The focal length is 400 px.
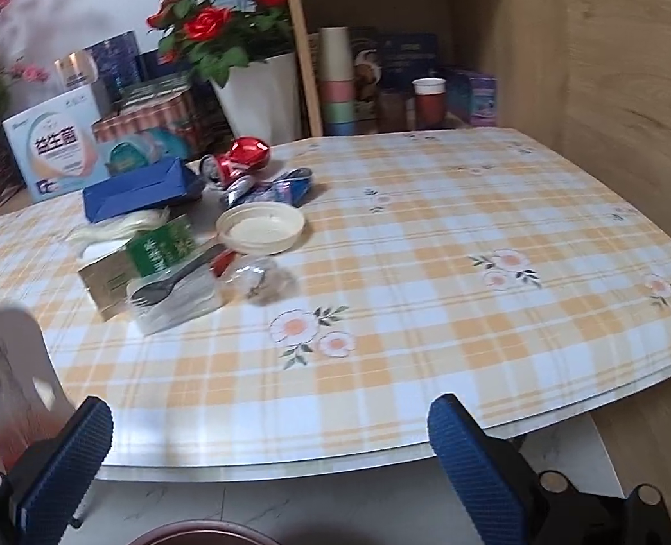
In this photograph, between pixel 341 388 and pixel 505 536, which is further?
pixel 341 388

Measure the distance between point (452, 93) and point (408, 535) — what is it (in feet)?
3.06

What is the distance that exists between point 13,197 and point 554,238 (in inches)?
51.32

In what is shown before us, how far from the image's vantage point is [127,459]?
0.722 ft

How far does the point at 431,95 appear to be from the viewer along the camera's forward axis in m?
0.71

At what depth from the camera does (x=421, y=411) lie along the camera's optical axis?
23.8 centimetres

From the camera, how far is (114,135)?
656mm

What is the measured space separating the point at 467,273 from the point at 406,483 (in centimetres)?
49.5

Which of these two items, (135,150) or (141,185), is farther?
(135,150)

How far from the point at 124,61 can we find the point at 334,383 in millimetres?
881

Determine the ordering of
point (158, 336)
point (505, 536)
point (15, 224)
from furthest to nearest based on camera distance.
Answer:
point (15, 224)
point (158, 336)
point (505, 536)

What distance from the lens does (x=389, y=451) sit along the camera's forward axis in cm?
23.1

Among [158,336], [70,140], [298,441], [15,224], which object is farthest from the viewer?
[70,140]

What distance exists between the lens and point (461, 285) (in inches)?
12.99

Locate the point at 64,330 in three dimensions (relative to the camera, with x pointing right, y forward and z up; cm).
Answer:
(-26.1, 31.6, -5.5)

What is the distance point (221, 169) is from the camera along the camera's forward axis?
1.683 ft

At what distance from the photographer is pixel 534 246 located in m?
0.37

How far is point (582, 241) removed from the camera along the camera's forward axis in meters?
0.37

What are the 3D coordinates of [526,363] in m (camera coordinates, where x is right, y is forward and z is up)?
(0.139, 0.254, -0.062)

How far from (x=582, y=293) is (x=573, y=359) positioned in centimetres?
8.3

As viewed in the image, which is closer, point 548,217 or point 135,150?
point 548,217

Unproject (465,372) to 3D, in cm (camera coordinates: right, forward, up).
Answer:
(9.0, 25.4, -6.6)

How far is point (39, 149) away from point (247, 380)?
0.84 m
